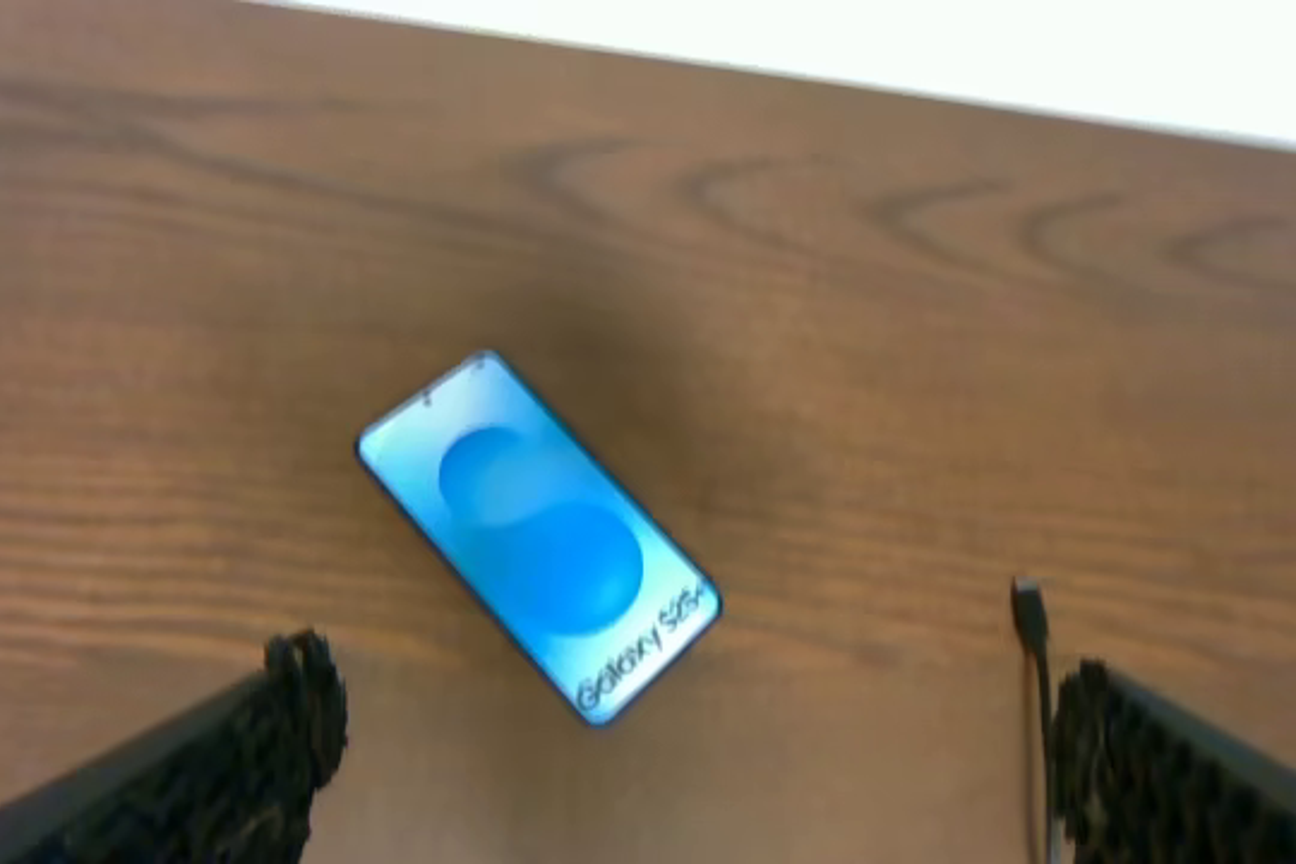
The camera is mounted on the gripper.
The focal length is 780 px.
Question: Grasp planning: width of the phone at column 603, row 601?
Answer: about 72 mm

